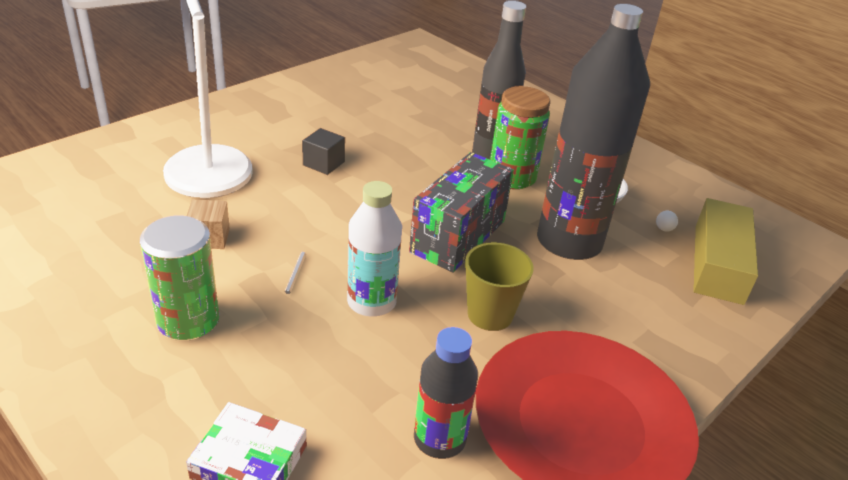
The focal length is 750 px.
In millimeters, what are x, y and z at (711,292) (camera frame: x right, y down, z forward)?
(350, 64, 918)

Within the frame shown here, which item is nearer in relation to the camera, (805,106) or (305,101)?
(305,101)

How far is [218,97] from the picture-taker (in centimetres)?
121.3

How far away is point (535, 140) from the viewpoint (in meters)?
1.02

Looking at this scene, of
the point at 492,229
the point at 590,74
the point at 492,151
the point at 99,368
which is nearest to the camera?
the point at 99,368

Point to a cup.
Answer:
(491,298)

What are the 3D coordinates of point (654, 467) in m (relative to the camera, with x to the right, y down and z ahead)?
(0.216, 0.213, 0.706)

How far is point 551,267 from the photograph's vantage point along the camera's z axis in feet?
3.09

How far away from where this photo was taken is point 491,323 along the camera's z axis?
836mm

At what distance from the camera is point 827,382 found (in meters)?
1.83

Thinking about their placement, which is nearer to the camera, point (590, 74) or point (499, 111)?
point (590, 74)

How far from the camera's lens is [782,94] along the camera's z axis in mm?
2026

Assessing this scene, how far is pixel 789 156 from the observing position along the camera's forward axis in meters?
2.08

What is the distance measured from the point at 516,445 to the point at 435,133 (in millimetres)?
593

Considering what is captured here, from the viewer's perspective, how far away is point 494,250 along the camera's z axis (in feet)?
2.79

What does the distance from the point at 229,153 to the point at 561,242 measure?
47.4 cm

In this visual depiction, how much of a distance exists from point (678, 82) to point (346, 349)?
69.09 inches

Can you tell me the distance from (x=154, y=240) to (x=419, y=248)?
0.32 meters
